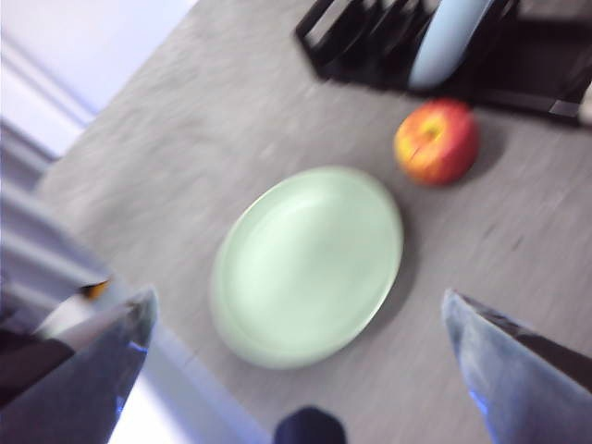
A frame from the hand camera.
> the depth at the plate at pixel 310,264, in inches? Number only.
17.0
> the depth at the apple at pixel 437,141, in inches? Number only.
14.3
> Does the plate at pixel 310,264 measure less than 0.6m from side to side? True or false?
true
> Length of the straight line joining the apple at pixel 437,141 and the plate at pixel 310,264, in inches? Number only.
6.8
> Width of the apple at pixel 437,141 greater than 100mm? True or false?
false
